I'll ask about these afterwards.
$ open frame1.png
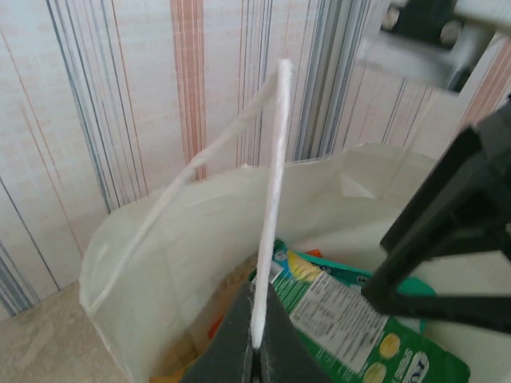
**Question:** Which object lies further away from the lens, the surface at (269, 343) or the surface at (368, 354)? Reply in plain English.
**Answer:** Comparing how far the surface at (269, 343) and the surface at (368, 354) are from the camera, the farther is the surface at (368, 354).

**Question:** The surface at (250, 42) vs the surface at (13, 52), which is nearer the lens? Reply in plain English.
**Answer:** Looking at the surface at (250, 42) and the surface at (13, 52), what sits nearer the lens is the surface at (13, 52).

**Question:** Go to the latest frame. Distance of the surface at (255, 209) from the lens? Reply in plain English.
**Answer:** The depth of the surface at (255, 209) is 23.9 cm.

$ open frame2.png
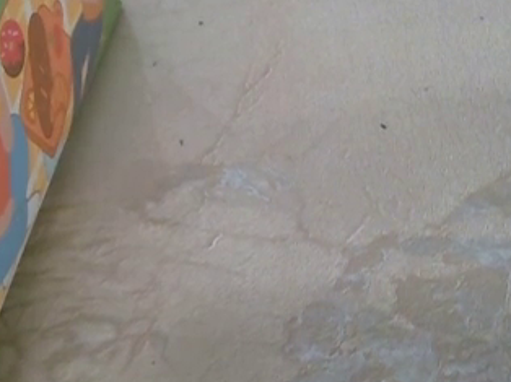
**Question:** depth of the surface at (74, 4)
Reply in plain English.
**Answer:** The estimated depth of the surface at (74, 4) from the camera is 20.1 cm.

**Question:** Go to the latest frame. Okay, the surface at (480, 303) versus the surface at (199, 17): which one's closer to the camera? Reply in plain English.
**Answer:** Out of the surface at (480, 303) and the surface at (199, 17), closest to the camera is the surface at (480, 303).

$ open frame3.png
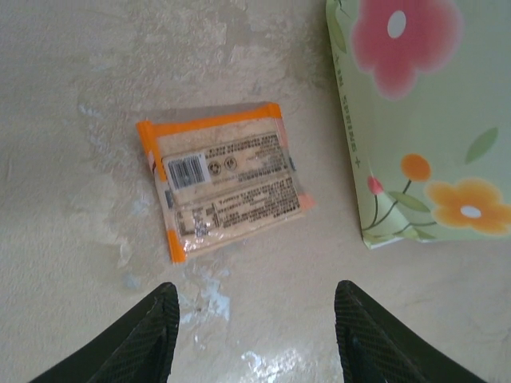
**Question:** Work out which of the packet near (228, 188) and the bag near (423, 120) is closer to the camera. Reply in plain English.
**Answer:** The packet near (228, 188) and the bag near (423, 120) differ in depth, and the closer of them is the bag.

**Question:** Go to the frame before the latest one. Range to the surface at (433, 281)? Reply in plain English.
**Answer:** The camera's distance to the surface at (433, 281) comes out to 17.2 cm.

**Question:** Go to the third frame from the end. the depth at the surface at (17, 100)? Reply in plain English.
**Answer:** The range from the camera to the surface at (17, 100) is 27.5 cm.

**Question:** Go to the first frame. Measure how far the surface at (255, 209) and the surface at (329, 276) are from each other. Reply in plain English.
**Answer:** Measured in 3D, the distance from the surface at (255, 209) to the surface at (329, 276) is 8.2 cm.

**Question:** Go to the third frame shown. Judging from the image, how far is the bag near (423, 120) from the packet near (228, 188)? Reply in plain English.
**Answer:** Taking depth into account, the bag near (423, 120) and the packet near (228, 188) are 10.8 cm apart.

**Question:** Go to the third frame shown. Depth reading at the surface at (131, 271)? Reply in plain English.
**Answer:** The estimated depth of the surface at (131, 271) from the camera is 16.6 cm.

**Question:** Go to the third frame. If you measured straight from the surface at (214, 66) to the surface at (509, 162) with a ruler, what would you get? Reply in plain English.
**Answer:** As the crow flies, the surface at (214, 66) to the surface at (509, 162) is 16.4 cm.

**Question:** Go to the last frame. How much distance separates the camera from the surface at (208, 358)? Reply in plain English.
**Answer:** Looking through the camera, the surface at (208, 358) is about 18.0 cm away.

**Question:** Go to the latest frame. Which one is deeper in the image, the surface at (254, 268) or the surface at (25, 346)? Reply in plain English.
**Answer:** From the camera's viewpoint, the farther of the surface at (25, 346) and the surface at (254, 268) is the surface at (254, 268).

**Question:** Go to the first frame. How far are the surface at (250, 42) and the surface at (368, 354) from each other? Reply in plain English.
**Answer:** The segment joining the surface at (250, 42) and the surface at (368, 354) has a length of 40.3 cm.

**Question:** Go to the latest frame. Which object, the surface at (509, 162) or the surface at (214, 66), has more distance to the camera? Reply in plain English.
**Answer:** Looking at the surface at (509, 162) and the surface at (214, 66), the one further back is the surface at (214, 66).

